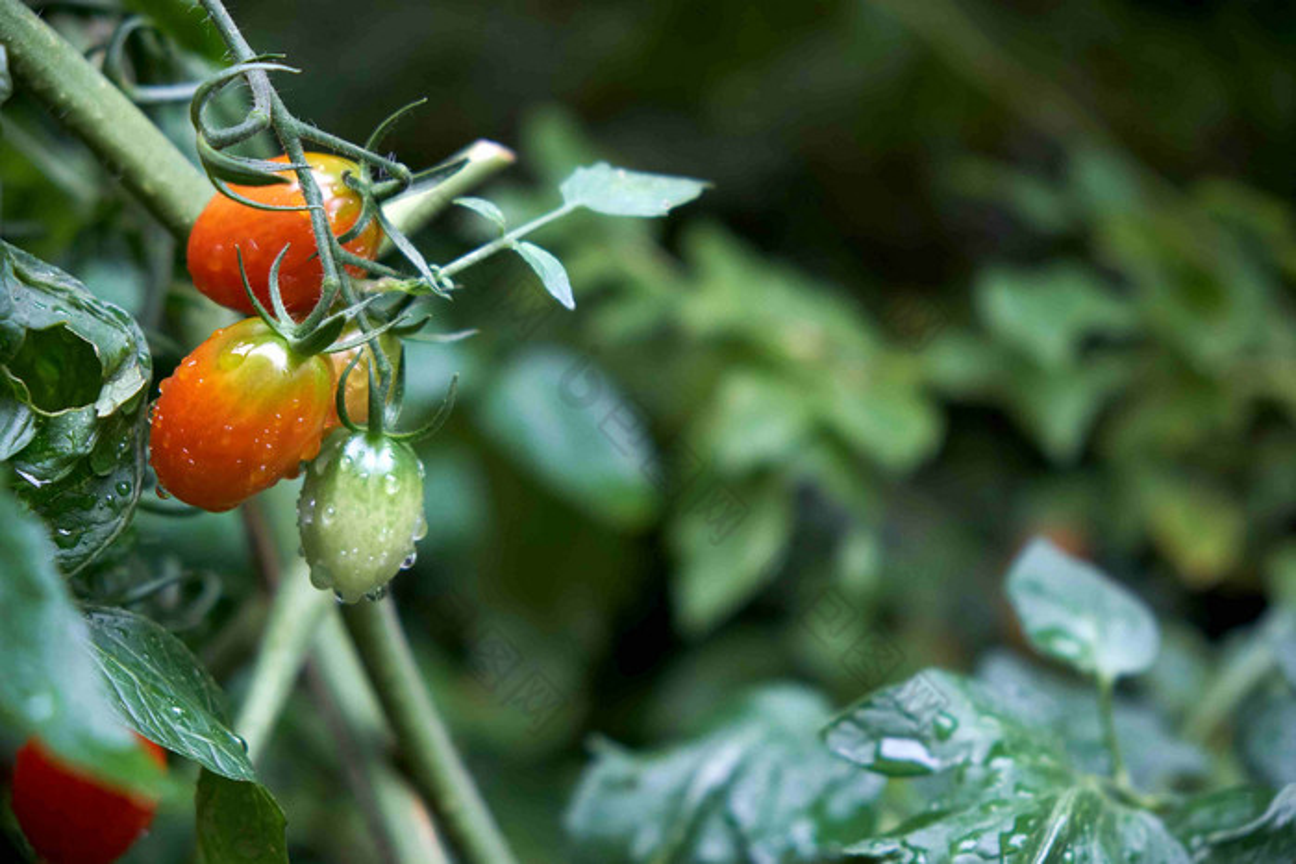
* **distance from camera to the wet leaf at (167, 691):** 11.9 inches.
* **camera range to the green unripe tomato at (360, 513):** 11.5 inches.
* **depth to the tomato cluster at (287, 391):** 11.5 inches.
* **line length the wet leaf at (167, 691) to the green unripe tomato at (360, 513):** 2.1 inches.
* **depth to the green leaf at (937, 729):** 14.8 inches.
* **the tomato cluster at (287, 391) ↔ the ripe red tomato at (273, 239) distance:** 1.3 inches.
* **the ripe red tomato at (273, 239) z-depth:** 11.9 inches.
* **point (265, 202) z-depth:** 12.1 inches.
